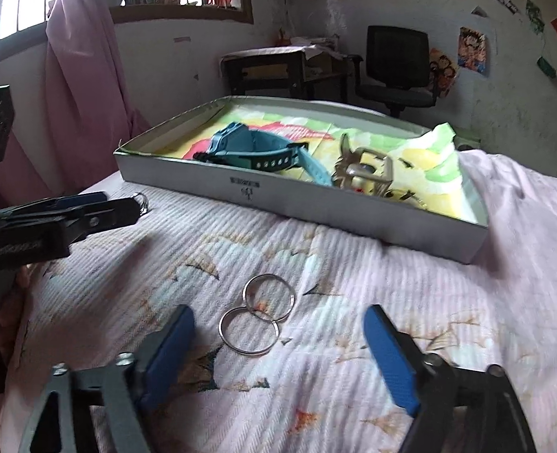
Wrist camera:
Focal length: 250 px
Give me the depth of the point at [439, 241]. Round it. That's 15 cm.
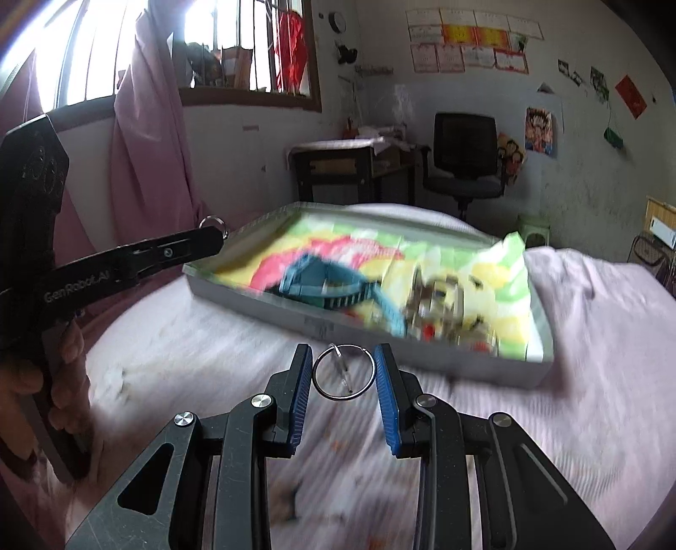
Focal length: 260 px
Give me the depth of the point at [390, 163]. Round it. That's 128 cm.
